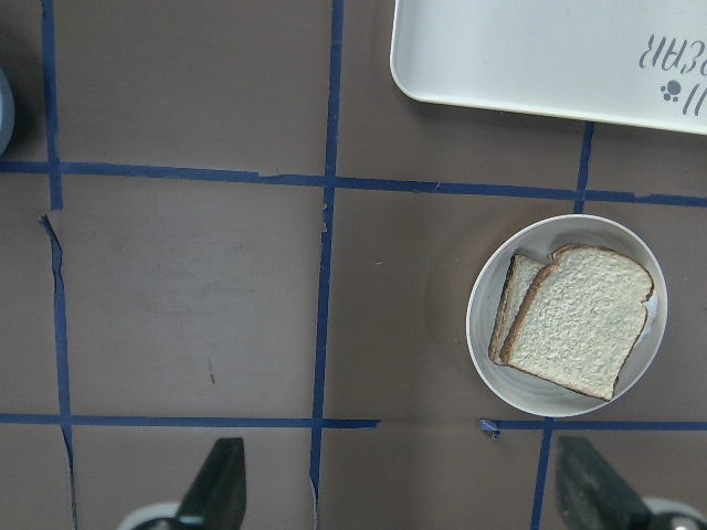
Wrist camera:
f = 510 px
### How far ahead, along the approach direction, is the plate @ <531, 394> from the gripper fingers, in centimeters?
Estimated 34.4 centimeters.

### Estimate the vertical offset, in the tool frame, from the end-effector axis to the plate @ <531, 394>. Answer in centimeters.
It's 11.0 centimeters down in the gripper's frame.

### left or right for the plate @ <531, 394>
That's right.

